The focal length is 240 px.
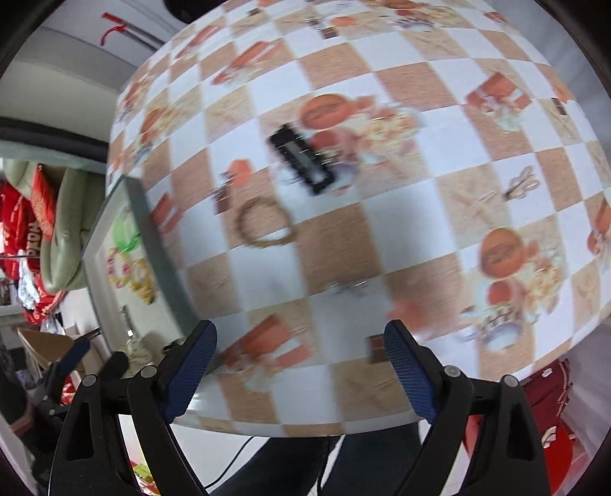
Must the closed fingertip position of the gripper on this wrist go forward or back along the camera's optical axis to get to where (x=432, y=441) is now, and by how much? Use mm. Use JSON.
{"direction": "back", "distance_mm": 89}

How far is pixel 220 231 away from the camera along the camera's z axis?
0.764 feet

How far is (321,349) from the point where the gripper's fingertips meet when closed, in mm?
85

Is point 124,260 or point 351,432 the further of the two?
point 124,260

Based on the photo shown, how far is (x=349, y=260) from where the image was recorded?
192 millimetres

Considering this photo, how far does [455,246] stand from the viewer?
162mm

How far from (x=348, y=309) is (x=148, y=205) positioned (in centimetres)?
29.1

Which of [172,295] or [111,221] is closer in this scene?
[172,295]

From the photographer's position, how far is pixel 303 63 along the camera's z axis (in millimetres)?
199

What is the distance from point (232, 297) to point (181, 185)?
0.502ft

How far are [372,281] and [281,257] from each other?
0.271 feet

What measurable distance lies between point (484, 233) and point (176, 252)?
0.32 meters

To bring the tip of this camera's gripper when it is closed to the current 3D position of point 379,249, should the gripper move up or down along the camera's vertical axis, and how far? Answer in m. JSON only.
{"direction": "up", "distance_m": 0.045}

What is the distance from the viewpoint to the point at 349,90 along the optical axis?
18.5cm

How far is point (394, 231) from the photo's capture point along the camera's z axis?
0.588 feet

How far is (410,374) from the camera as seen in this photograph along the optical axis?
3.14 inches

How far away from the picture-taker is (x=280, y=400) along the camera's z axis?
21.2 centimetres

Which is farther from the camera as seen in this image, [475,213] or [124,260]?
[124,260]

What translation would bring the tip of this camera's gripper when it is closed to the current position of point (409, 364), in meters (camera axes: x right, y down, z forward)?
(0.044, 0.006, -0.048)

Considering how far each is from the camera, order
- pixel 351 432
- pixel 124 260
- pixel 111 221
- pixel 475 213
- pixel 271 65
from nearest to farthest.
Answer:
pixel 475 213 < pixel 351 432 < pixel 271 65 < pixel 124 260 < pixel 111 221

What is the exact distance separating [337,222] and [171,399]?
172 millimetres

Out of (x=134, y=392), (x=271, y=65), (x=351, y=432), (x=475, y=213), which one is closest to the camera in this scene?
(x=134, y=392)

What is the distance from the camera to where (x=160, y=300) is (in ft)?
0.86

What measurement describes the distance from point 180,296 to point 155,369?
18.9 centimetres

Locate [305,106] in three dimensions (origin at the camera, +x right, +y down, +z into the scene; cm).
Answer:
(0.6, -15.5, 20.0)

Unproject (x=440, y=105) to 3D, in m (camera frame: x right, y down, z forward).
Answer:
(0.134, -0.148, 0.157)

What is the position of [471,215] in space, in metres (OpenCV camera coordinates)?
(0.144, -0.038, 0.156)
